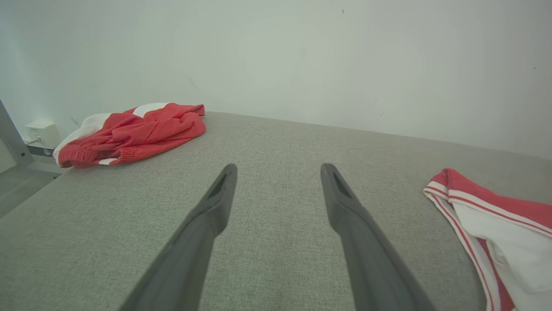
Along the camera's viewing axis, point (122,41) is 22.8 inches out.
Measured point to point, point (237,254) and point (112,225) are 5.4 inches apart.
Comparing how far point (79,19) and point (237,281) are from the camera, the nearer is point (237,281).
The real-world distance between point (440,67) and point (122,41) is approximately 35.0 inches.
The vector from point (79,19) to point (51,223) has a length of 26.5 inches.
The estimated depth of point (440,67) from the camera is 21.5 inches.
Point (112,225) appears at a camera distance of 8.4 inches.
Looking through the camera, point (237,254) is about 7.8 inches away.
